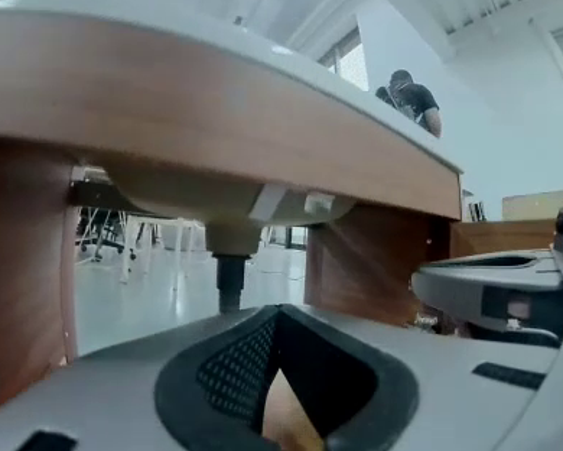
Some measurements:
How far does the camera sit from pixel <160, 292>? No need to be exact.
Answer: 108 cm.
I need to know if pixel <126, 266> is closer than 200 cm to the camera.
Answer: Yes.
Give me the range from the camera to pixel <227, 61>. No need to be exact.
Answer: 10 cm.
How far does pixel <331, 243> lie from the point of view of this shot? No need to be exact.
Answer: 52 cm.
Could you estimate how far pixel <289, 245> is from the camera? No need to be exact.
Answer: 496 cm.
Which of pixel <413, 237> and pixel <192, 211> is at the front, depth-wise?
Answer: Pixel <192, 211>.
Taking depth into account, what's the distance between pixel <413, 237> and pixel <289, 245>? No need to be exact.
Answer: 463 cm.
